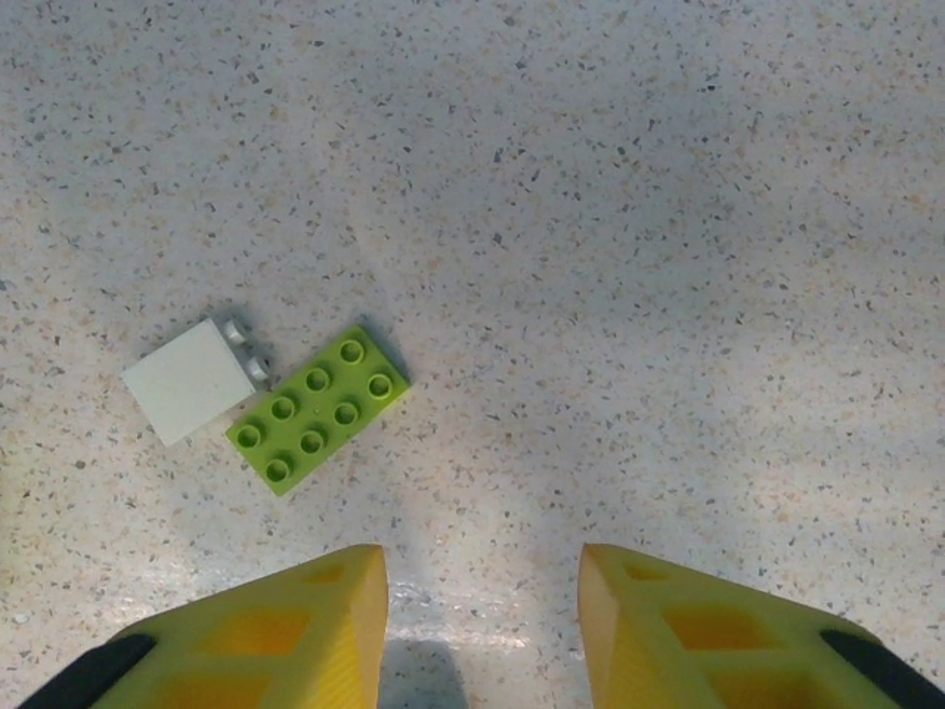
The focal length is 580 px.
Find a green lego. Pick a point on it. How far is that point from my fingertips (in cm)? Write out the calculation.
Where the fingertips would meet: pixel (483, 575), depth ~ 9.3 cm
Green lego: pixel (349, 383), depth ~ 21.2 cm
Forward = object depth - fingertip depth = 21.2 - 9.3 = 11.9 cm
Right of the fingertips ~ -4.7 cm
Down from the fingertips ~ -2.6 cm
Distance = sqrt(forward**2 + right**2 + down**2) = sqrt(11.9**2 + (-4.7)**2 + (-2.6)**2) = 13.1 cm
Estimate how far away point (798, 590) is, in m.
0.226
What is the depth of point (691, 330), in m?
0.224
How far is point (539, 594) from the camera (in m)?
0.224
